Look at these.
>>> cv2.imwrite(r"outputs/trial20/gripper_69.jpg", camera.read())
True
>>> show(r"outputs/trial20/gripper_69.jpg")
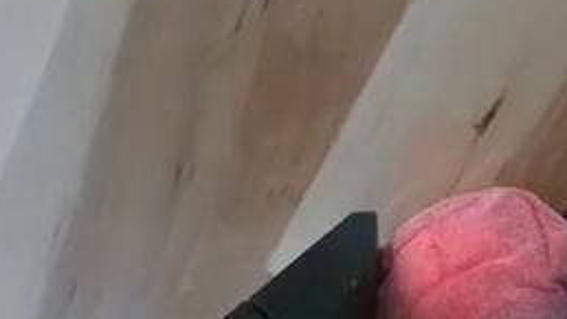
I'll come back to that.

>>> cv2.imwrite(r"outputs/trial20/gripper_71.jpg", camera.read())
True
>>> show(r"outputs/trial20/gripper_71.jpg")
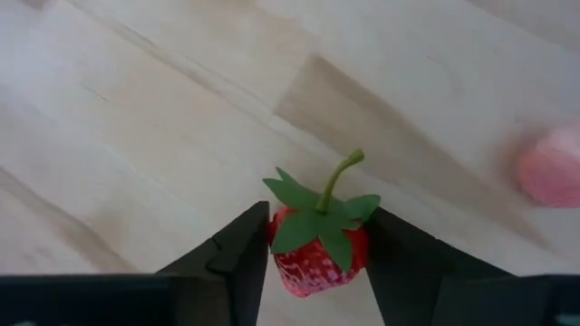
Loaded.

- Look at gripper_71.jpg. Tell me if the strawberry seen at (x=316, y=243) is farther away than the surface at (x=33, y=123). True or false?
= False
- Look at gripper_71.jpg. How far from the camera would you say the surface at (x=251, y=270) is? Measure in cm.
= 7
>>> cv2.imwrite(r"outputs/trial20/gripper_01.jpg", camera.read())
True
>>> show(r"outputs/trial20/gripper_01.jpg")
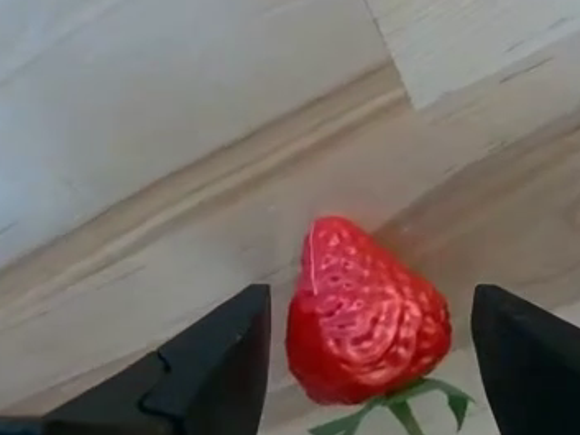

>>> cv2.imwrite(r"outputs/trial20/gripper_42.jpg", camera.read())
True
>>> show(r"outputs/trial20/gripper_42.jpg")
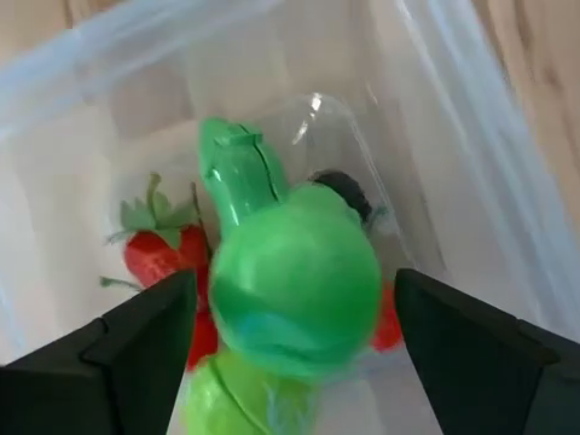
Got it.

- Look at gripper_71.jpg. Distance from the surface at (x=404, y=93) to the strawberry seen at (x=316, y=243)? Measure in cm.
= 7
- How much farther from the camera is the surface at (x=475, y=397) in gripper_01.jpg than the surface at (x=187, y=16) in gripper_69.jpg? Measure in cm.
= 2
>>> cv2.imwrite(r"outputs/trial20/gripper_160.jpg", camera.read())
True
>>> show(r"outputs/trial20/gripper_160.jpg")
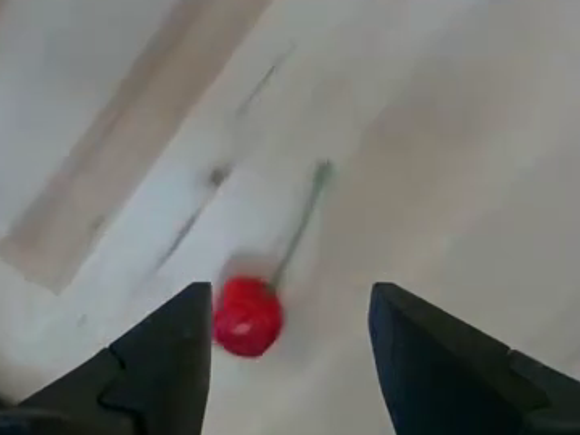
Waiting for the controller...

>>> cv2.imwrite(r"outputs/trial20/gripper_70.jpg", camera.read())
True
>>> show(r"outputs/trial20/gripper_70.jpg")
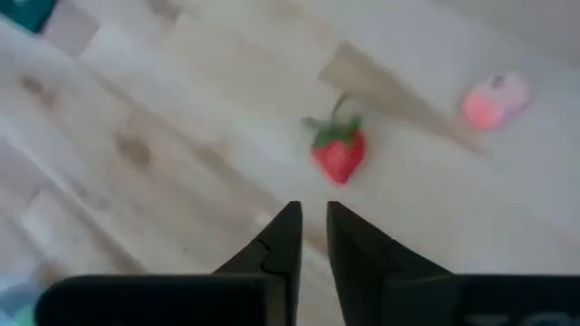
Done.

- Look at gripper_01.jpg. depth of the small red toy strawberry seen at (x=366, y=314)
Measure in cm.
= 9
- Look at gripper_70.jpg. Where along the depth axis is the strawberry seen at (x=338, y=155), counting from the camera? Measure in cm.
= 18
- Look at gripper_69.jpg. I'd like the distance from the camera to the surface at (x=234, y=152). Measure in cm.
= 12
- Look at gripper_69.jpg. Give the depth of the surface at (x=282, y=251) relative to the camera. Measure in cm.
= 12
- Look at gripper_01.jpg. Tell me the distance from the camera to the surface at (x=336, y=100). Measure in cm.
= 10
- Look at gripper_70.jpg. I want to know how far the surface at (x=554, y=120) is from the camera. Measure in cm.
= 17
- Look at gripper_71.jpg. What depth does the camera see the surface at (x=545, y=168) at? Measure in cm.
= 10
